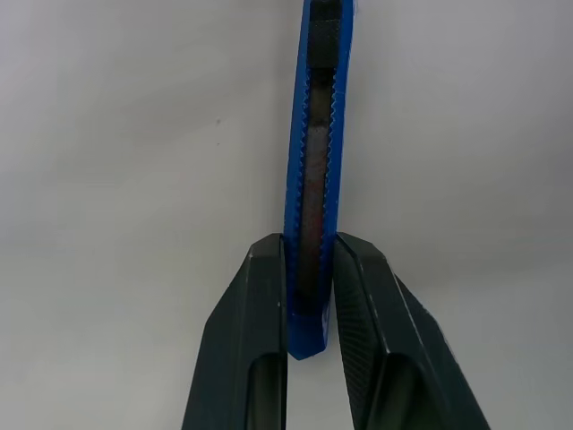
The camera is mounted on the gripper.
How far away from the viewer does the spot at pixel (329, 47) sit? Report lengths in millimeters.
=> Around 92 mm
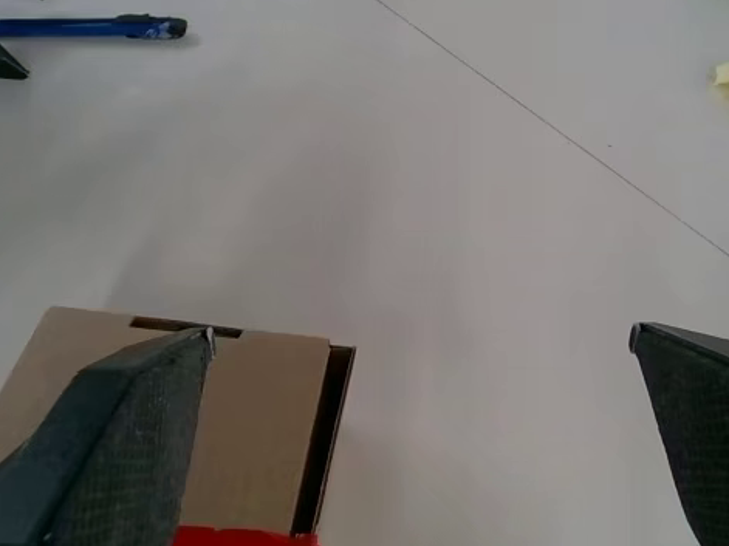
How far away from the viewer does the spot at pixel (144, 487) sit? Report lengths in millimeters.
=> Around 76 mm
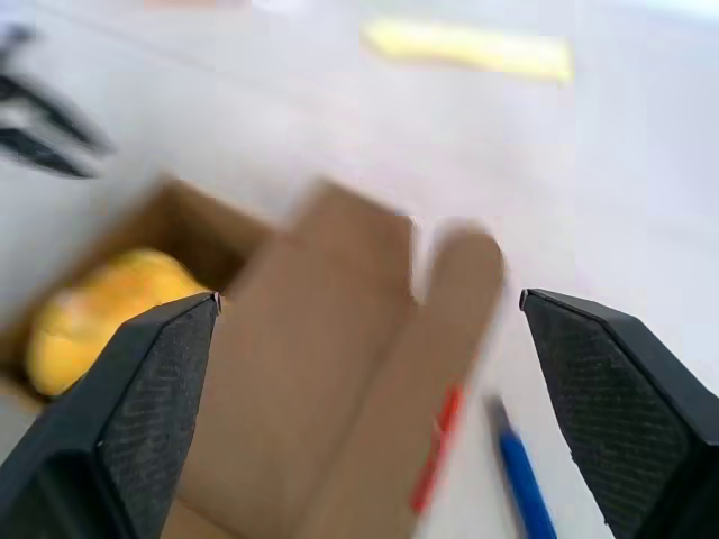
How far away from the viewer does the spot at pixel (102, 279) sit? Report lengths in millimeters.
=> Around 237 mm
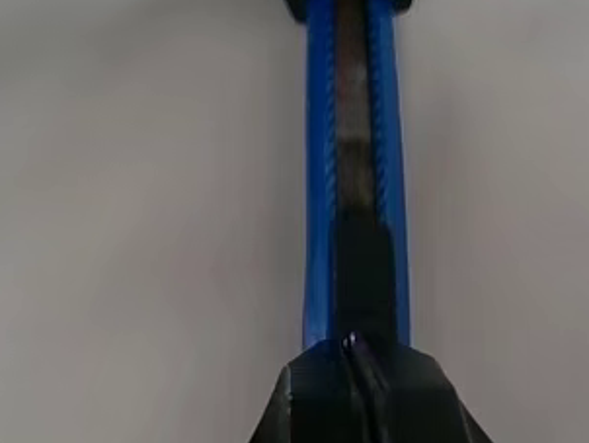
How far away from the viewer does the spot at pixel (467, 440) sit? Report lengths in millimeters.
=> Around 67 mm
